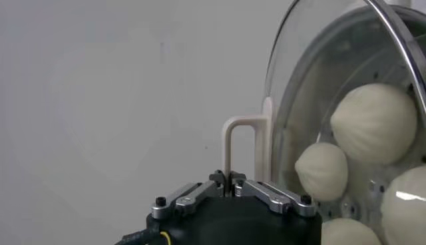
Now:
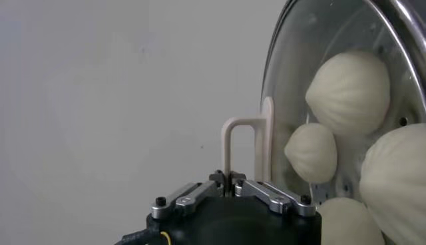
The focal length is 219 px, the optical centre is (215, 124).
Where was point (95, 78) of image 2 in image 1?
[110, 64]
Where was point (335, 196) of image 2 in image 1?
[341, 216]
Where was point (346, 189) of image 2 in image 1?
[352, 210]
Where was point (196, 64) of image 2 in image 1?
[213, 66]
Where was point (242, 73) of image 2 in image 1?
[256, 82]
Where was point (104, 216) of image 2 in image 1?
[97, 202]
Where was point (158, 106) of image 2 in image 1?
[169, 101]
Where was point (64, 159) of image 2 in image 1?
[66, 139]
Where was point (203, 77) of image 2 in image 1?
[217, 79]
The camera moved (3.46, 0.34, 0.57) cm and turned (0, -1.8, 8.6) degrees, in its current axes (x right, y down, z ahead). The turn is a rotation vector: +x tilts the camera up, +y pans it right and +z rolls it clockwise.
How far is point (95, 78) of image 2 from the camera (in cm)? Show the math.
Match in image 1: (110, 64)
Lens distortion: small
Corrected for the turn = (110, 64) rotated by (0, 1.8, -8.6) degrees = (111, 81)
Shift in x = 111 - 95 = 16 px
Pixels from centre = 111 - 215 = -104 px
Depth = (focal length · move right - pixels from centre · move ahead) / shift = (219 · 3.46 - (-104) · 0.57) / 16 = (757.74 - (-59.28)) / 16 = 817.02 / 16 = 51.1 cm
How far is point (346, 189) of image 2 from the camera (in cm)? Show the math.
Match in image 1: (352, 210)
Lens distortion: small
Corrected for the turn = (352, 210) rotated by (0, 1.8, -8.6) degrees = (373, 189)
Shift in x = 373 - 346 = 27 px
Pixels from centre = 373 - 215 = 158 px
Depth = (focal length · move right - pixels from centre · move ahead) / shift = (219 · 3.46 - 158 · 0.57) / 27 = (757.74 - 90.06) / 27 = 667.68 / 27 = 24.7 cm
